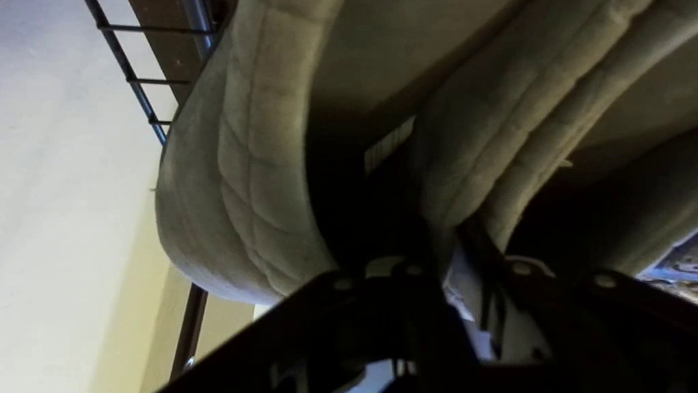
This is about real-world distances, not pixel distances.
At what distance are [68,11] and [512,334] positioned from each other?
0.735 metres

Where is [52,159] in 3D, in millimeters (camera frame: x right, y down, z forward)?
(-397, -50, 676)

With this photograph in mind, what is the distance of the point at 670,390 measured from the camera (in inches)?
4.33

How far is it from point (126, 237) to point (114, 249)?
0.039m

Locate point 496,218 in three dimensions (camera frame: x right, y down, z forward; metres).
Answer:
(0.044, 0.007, 0.149)

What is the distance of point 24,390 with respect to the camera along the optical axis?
27.50 inches

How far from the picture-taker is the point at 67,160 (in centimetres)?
70.7

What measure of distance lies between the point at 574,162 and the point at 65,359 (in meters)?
0.823

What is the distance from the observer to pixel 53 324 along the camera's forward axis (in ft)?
2.393

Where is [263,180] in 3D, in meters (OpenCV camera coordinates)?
(-0.023, -0.004, 0.132)

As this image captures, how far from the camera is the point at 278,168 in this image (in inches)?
5.07

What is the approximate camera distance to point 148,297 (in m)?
1.008

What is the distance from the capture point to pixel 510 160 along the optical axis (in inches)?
5.50

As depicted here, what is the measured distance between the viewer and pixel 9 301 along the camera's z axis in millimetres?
638

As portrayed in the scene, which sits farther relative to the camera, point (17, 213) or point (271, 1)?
point (17, 213)

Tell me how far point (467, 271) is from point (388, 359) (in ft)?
0.133

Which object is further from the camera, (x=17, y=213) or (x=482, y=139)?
(x=17, y=213)

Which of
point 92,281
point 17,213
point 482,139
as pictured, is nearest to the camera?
point 482,139

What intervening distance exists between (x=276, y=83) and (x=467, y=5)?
53 millimetres

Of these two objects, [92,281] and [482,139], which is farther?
[92,281]

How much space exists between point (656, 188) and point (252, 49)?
0.482 feet

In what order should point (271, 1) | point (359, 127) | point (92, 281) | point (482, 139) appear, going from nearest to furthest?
point (271, 1) < point (482, 139) < point (359, 127) < point (92, 281)

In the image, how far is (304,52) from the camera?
0.109m
